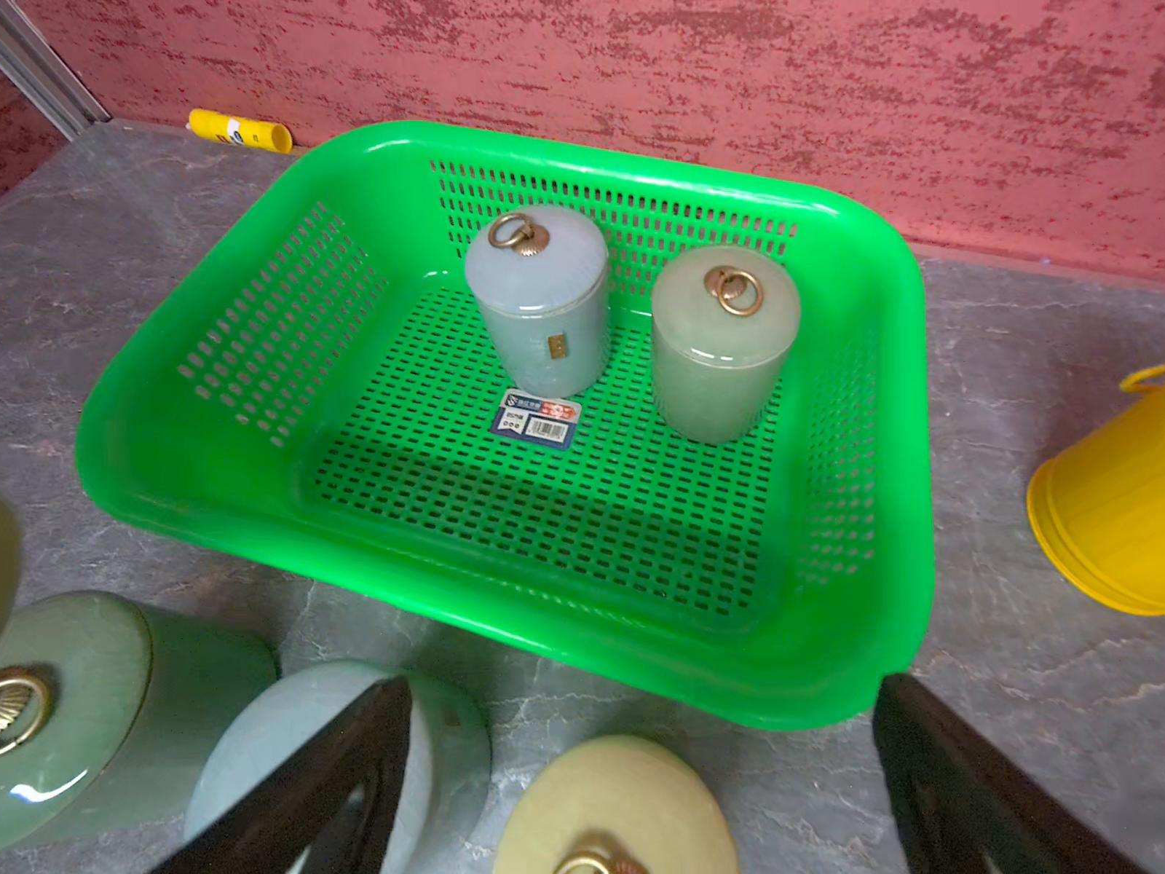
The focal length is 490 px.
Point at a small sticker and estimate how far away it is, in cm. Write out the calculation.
Location: (538, 420)
Edges: (498, 410), (576, 427)
Size in pixels = sqrt((576 - 498)**2 + (427 - 410)**2) = 80 px
Real size ~ 5.4 cm
Distance from the camera = focal length * real size / size in pixels = 490 * 5.4 / 80 = 33.1 cm
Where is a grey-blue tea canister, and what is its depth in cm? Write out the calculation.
Location: (538, 256)
Edges: (478, 303), (607, 300)
Size in pixels = sqrt((607 - 478)**2 + (303 - 300)**2) = 129 px
Real size ~ 7.1 cm
Distance from the camera = focal length * real size / size in pixels = 490 * 7.1 / 129 = 27.0 cm
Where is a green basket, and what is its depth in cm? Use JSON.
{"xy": [718, 575], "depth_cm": 27.9}
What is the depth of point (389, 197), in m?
0.338
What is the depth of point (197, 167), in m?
0.460
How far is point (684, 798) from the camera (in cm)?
16.0
